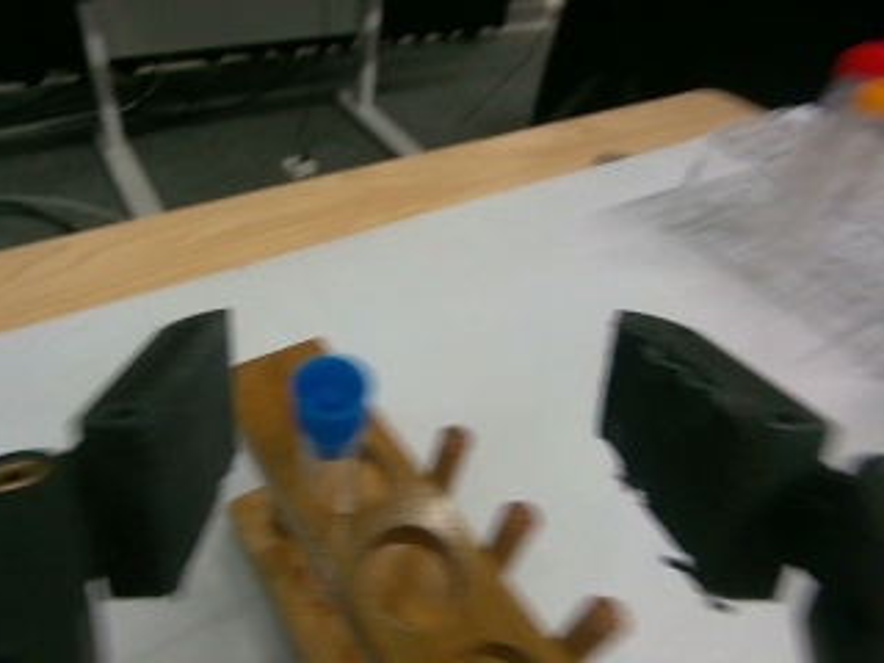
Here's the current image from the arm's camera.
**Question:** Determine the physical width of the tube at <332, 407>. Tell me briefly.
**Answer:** In reality, the tube at <332, 407> is 1.2cm wide.

